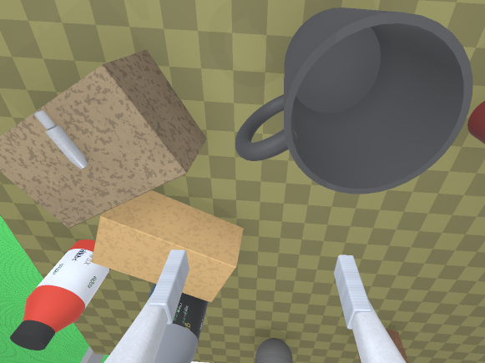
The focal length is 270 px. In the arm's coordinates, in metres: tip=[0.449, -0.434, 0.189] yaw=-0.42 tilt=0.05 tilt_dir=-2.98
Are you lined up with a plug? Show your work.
Plug: pixel (62, 140)
Spot straight below the gripper: (273, 132)
Error right in the image ≈ -0.130 m
Error up in the image ≈ 0.015 m (as if seen from straight overhead; perspective puts the point's pixel below the landing spot)
Image right, in the arm's axes = (cos(yaw), sin(yaw)) = (cos(-0.42), sin(-0.42)) = (0.913, -0.408)
Image up, in the arm's axes = (-sin(yaw), cos(yaw)) = (0.408, 0.913)
Move = error right · image right + error up · image up = -0.130 · (0.913, -0.408) + 0.015 · (0.408, 0.913) = (-0.113, 0.067) m
New position = tip + move = (0.449, -0.434) + (-0.113, 0.067) = (0.336, -0.367) m
Length of the move = √((-0.113)² + 0.067²) = 0.131 m
Lined up (within 0.02 m)? 0.131 ≥ 0.02, so no
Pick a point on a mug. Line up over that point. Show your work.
Mug: pixel (366, 99)
Spot straight below the gripper: (273, 132)
Error right in the image ≈ 0.068 m
Error up in the image ≈ 0.034 m
Image right, in the arm's axes = (cos(yaw), sin(yaw)) = (cos(-0.42), sin(-0.42)) = (0.913, -0.408)
Image up, in the arm's axes = (-sin(yaw), cos(yaw)) = (0.408, 0.913)
Move = error right · image right + error up · image up = 0.068 · (0.913, -0.408) + 0.034 · (0.408, 0.913) = (0.076, 0.003) m
New position = tip + move = (0.449, -0.434) + (0.076, 0.003) = (0.525, -0.431) m
Length of the move = √(0.076² + 0.003²) = 0.076 m
Lined up to begin with (within 0.02 m)? 0.076 ≥ 0.02, so no
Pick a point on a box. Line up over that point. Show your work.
Box: pixel (113, 139)
Spot straight below the gripper: (273, 132)
Error right in the image ≈ -0.103 m
Error up in the image ≈ 0.014 m (as if seen from straight overhead; perspective puts the point's pixel below the landing spot)
Image right, in the arm's axes = (cos(yaw), sin(yaw)) = (cos(-0.42), sin(-0.42)) = (0.913, -0.408)
Image up, in the arm's axes = (-sin(yaw), cos(yaw)) = (0.408, 0.913)
Move = error right · image right + error up · image up = -0.103 · (0.913, -0.408) + 0.014 · (0.408, 0.913) = (-0.088, 0.055) m
New position = tip + move = (0.449, -0.434) + (-0.088, 0.055) = (0.361, -0.379) m
Length of the move = √((-0.088)² + 0.055²) = 0.104 m
Lined up to begin with (within 0.02 m)? 0.104 ≥ 0.02, so no
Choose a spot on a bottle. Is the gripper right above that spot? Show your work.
Bottle: pixel (60, 297)
Spot straight below the gripper: (273, 132)
Error right in the image ≈ -0.197 m
Error up in the image ≈ -0.149 m
Image right, in the arm's axes = (cos(yaw), sin(yaw)) = (cos(-0.42), sin(-0.42)) = (0.913, -0.408)
Image up, in the arm's axes = (-sin(yaw), cos(yaw)) = (0.408, 0.913)
Move = error right · image right + error up · image up = -0.197 · (0.913, -0.408) + (-0.149) · (0.408, 0.913) = (-0.241, -0.056) m
New position = tip + move = (0.449, -0.434) + (-0.241, -0.056) = (0.208, -0.490) m
Length of the move = √((-0.241)² + (-0.056)²) = 0.247 m
Lined up (within 0.02 m)? 0.247 ≥ 0.02, so no
